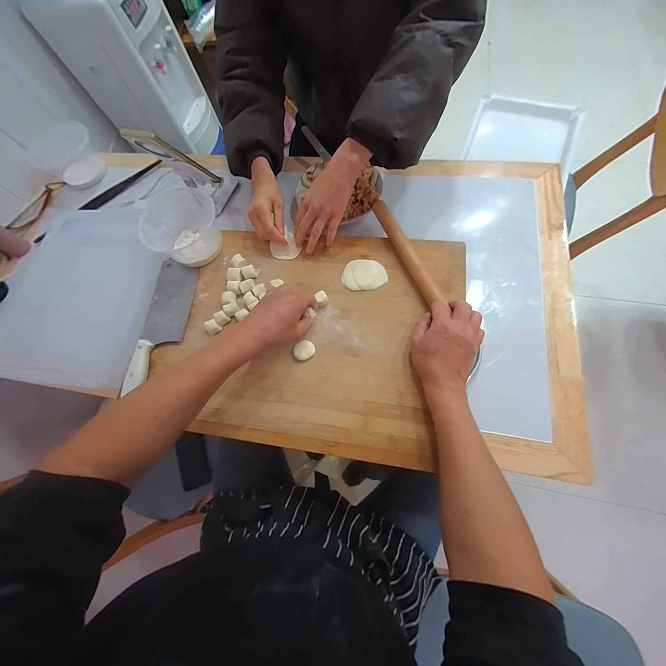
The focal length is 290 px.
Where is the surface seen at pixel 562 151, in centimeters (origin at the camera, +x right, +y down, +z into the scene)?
(66.7, -53.0, 83.6)

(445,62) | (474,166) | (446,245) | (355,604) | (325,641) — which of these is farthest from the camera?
(474,166)

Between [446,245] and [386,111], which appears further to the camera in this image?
[446,245]

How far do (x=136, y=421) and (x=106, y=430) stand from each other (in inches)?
0.99

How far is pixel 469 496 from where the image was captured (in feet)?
1.02

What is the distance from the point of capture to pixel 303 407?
0.45 metres

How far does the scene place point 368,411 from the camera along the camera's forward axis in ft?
1.43

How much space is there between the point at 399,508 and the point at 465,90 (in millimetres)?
2284

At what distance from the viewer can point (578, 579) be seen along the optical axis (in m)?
1.09

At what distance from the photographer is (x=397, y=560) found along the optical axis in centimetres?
50.6

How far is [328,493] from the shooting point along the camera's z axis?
56.6 cm

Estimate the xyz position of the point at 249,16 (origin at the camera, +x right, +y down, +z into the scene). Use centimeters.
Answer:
(-16.0, -60.4, 54.8)

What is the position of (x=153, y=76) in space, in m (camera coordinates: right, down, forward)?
(-0.584, -0.834, 0.934)

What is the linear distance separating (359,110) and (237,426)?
51.9cm

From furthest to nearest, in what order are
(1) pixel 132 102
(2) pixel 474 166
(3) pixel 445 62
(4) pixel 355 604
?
(1) pixel 132 102
(2) pixel 474 166
(3) pixel 445 62
(4) pixel 355 604

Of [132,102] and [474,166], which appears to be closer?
[474,166]

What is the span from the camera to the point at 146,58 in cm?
90.1

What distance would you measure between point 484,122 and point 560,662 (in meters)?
1.16

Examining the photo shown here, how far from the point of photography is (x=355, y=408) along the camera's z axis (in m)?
0.44

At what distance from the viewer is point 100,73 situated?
0.92 m

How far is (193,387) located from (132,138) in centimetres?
43.4

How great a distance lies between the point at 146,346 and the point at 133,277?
14.3 centimetres

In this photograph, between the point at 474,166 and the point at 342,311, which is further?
the point at 474,166
